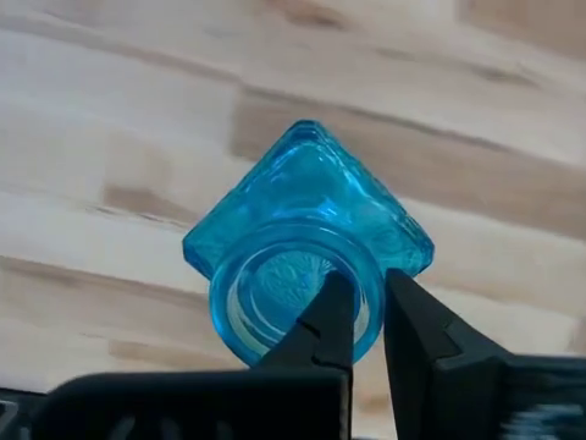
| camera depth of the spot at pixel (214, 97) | 21.8 centimetres |
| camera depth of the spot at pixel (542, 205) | 23.4 centimetres |
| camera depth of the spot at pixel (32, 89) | 21.8 centimetres |
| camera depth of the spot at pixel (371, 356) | 27.1 centimetres |
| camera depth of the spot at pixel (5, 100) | 22.0 centimetres |
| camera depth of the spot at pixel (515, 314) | 25.8 centimetres |
